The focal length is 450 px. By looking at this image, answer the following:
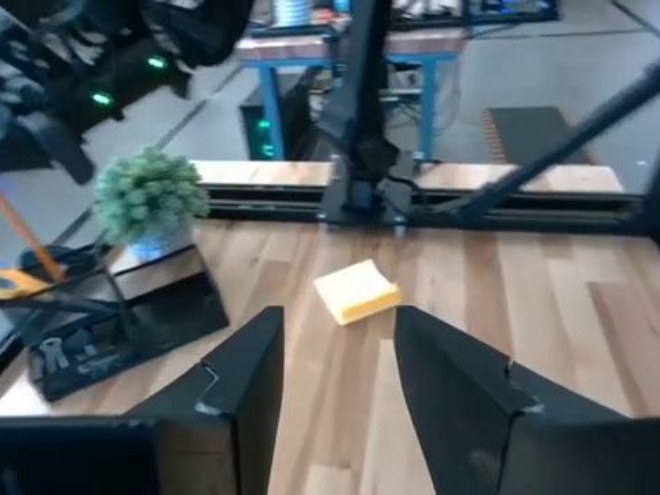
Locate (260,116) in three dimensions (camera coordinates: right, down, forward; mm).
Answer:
(-326, -611, 2063)

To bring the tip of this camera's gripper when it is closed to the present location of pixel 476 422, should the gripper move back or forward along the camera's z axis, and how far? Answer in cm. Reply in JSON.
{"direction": "back", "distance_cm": 4.0}

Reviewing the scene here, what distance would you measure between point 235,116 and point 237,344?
135.23 inches

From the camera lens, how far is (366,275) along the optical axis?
1.795ft

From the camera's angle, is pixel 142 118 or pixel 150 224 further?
pixel 142 118

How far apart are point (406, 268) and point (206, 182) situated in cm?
39.8

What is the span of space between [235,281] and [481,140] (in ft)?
7.605

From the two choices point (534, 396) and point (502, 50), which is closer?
point (534, 396)

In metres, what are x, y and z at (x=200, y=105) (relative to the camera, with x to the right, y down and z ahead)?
(-1.061, -1.157, 3.572)

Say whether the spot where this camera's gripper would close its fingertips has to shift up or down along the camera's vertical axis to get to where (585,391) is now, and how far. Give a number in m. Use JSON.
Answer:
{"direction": "down", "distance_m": 0.112}

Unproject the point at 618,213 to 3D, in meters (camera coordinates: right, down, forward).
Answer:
(0.373, -0.044, 0.594)

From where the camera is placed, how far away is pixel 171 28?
0.357 meters

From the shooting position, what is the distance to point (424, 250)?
23.57 inches

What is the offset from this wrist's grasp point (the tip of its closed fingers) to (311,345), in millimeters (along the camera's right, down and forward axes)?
(-25, 87, 375)

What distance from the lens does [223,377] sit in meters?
0.067

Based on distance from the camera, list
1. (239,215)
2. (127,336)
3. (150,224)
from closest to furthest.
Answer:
(127,336)
(150,224)
(239,215)

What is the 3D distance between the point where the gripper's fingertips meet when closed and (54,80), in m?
0.361

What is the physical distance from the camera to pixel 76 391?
0.456m

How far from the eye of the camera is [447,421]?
0.259ft

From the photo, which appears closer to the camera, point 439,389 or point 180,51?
point 439,389

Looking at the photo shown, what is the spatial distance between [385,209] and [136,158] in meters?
0.340

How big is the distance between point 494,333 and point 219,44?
0.391 m

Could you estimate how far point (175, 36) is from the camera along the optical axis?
361 mm

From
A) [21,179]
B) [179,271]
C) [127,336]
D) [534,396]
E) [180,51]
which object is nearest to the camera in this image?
[534,396]

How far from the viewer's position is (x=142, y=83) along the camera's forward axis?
1.210 ft

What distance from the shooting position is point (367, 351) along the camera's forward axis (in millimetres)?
474

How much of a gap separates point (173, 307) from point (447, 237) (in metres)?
0.371
